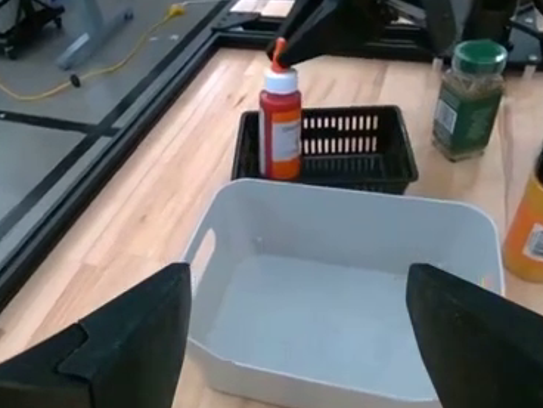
(1) I need to know: is pixel (542, 181) over 0.47 m from the camera? Answer in JSON.
Solution: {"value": false}
(2) So how far is pixel (542, 181) from pixel (84, 121)? Use metres. Answer in JSON.
Solution: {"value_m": 2.123}
(3) Tell me how much more distant pixel (261, 357) is than pixel (480, 343). Use metres. Answer in JSON.
Solution: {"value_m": 0.264}
(4) Is pixel (84, 121) nearer than 4 m to the camera or not? Answer in JSON.
Solution: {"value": true}
